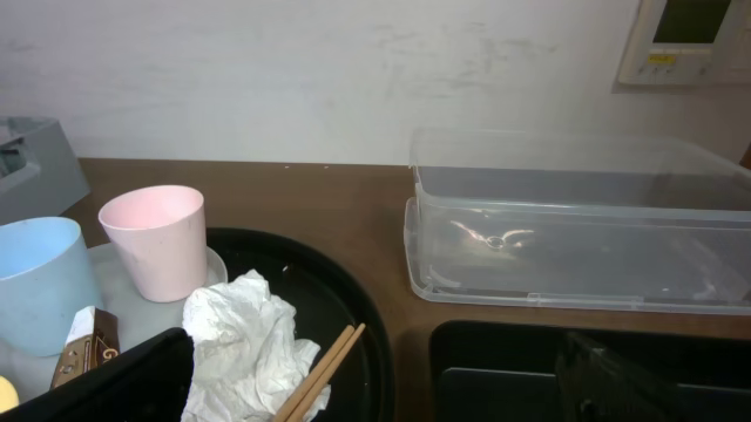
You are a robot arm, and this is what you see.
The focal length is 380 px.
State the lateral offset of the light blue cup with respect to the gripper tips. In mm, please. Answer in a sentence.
That's 216 millimeters left.

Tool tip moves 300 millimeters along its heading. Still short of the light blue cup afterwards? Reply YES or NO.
NO

